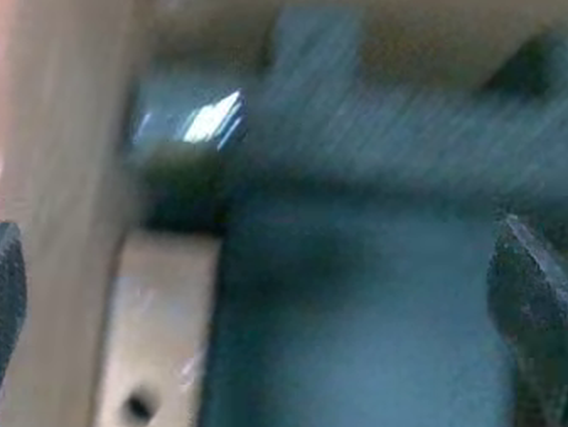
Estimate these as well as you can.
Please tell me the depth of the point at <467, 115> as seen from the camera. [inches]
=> 13.5
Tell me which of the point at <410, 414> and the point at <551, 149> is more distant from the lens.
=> point at <410, 414>
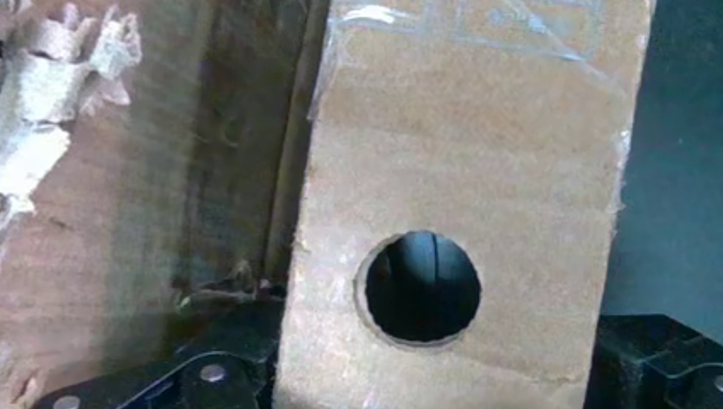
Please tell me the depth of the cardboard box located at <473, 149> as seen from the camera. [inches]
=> 4.8
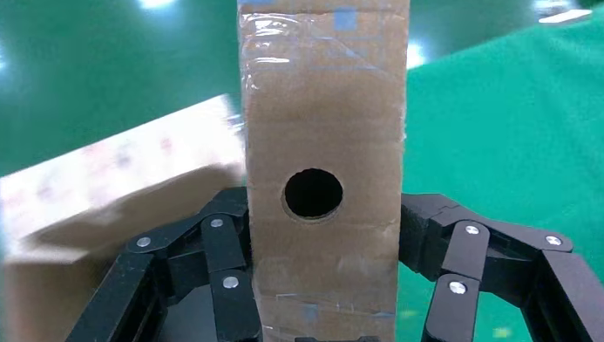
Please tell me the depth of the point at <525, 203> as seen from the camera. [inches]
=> 25.7
